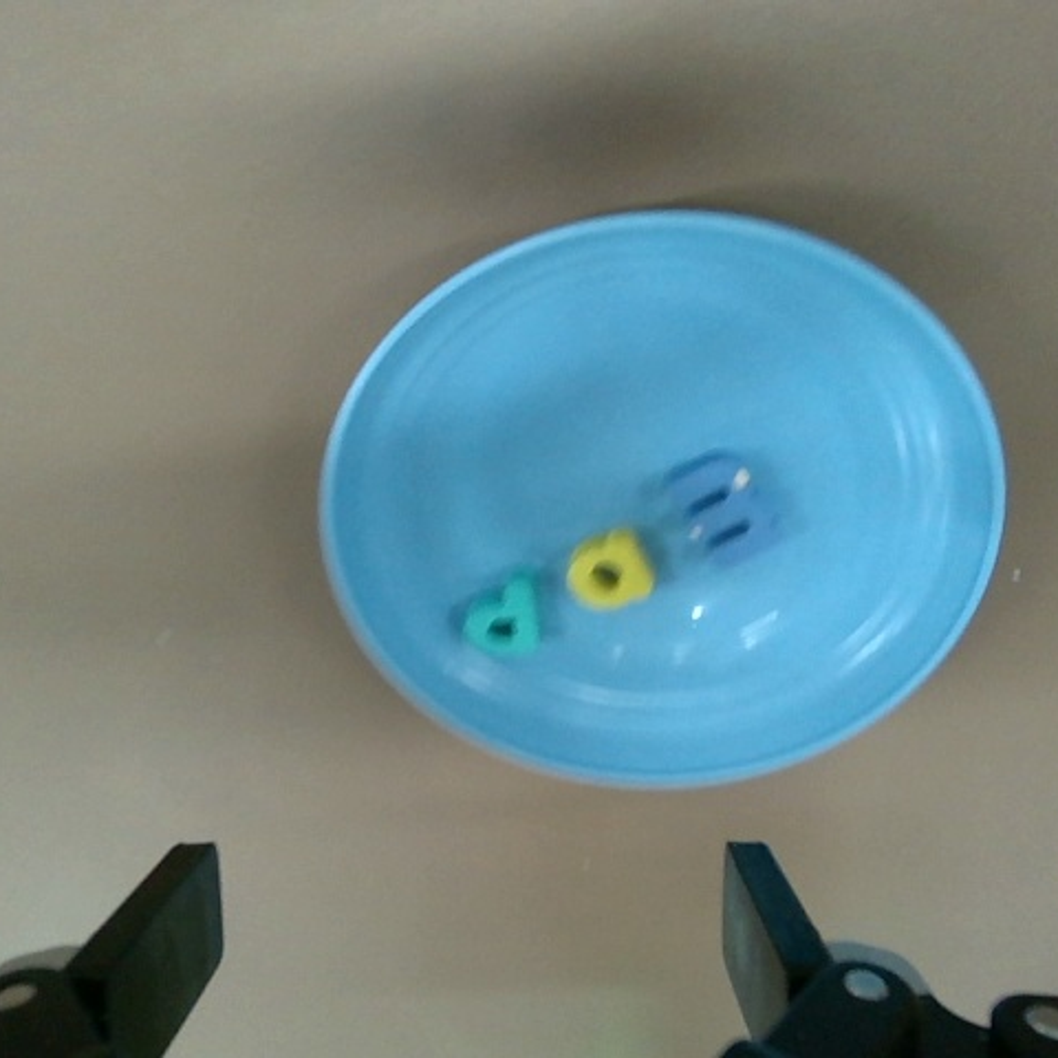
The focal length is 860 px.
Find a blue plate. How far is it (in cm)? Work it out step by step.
Pixel: (479, 375)
Opposite edges: (320, 499), (1003, 499)
Apparent span = 1003 - 320 = 683 px
Real span: about 19.2 cm
Distance = focal length * real span / apparent span = 860 * 19.2 / 683 = 24.2 cm
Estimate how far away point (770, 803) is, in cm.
33.9
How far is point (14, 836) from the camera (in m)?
0.392
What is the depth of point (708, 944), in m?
0.390
